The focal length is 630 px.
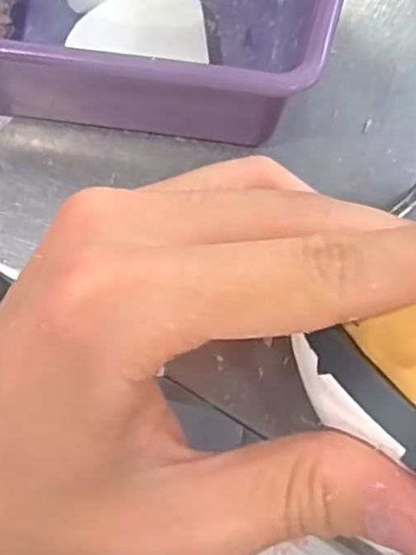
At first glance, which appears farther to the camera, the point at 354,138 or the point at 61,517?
the point at 354,138

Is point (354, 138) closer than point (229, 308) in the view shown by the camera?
No

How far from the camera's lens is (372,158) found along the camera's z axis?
25.4cm

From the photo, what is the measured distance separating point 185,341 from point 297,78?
0.364 feet

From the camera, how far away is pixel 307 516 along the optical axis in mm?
126

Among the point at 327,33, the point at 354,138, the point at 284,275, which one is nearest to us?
the point at 284,275

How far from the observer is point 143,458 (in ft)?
0.431

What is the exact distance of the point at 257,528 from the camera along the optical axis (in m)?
0.127

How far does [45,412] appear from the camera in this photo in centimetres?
12.4

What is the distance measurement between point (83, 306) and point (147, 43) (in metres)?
0.168

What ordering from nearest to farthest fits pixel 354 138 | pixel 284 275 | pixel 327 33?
1. pixel 284 275
2. pixel 327 33
3. pixel 354 138

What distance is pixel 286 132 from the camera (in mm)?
254

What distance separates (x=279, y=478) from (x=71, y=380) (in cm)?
4.5

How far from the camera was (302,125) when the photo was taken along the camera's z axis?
0.837ft

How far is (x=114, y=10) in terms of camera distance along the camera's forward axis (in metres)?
0.256

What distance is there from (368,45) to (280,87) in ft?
0.321

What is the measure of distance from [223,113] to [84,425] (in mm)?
123

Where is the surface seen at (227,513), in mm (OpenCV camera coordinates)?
(4, 44, 128)

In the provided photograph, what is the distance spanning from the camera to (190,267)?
114 millimetres

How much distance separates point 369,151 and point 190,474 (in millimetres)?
168

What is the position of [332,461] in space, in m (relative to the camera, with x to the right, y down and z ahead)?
(0.024, 0.034, 0.125)

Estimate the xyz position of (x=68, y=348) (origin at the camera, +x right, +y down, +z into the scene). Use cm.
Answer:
(-2.5, 1.2, 11.6)
